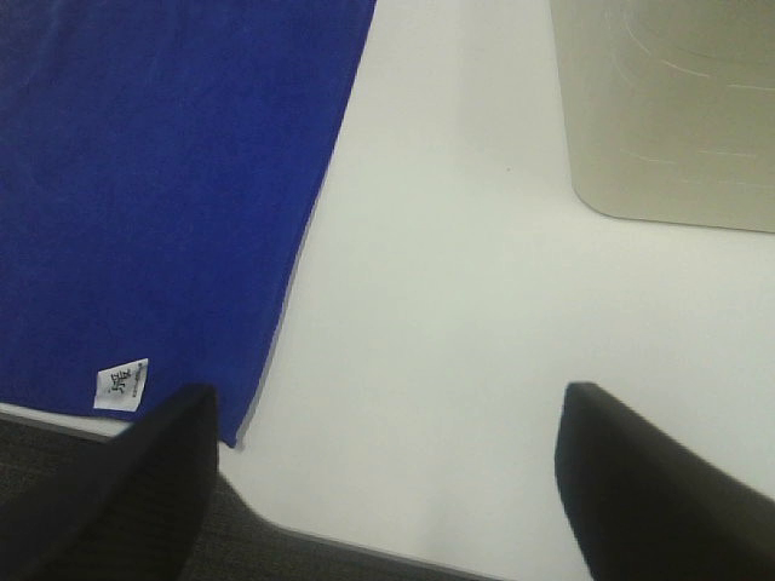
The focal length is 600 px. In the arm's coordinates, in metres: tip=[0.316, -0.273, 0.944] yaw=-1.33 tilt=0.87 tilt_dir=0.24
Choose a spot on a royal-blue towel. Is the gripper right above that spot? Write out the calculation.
Royal-blue towel: pixel (171, 126)
Spot straight below the gripper: (376, 538)
Error right in the image ~ -0.155 m
Error up in the image ~ 0.287 m
Image right, in the arm's axes = (cos(yaw), sin(yaw)) = (cos(-1.33), sin(-1.33)) = (0.238, -0.971)
Image up, in the arm's axes = (-sin(yaw), cos(yaw)) = (0.971, 0.238)
Move = error right * image right + error up * image up = -0.155 * (0.238, -0.971) + 0.287 * (0.971, 0.238) = (0.242, 0.219) m
New position = tip + move = (0.316, -0.273) + (0.242, 0.219) = (0.558, -0.054) m
Length of the move = sqrt(0.242**2 + 0.219**2) = 0.326 m
Lined up (within 0.02 m)? 0.326 >= 0.02, so no
